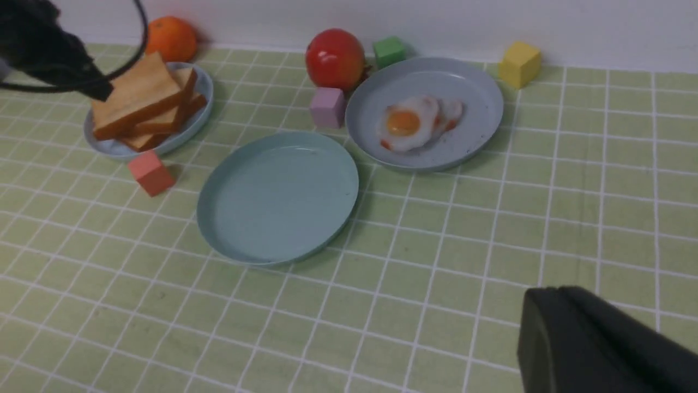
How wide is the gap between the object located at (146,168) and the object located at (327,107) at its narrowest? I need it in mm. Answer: 186 mm
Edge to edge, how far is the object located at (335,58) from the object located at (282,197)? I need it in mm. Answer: 65 mm
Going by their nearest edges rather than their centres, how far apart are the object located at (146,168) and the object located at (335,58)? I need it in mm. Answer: 207 mm
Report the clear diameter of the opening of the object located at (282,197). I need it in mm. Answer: 170 mm
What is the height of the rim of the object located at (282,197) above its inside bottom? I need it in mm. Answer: 13 mm
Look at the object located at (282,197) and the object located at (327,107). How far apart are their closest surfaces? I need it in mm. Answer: 25 mm
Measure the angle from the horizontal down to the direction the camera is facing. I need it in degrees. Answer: 51°
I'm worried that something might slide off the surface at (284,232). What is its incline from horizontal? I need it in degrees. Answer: 1°
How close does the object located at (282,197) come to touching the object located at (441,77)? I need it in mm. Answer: 22 mm
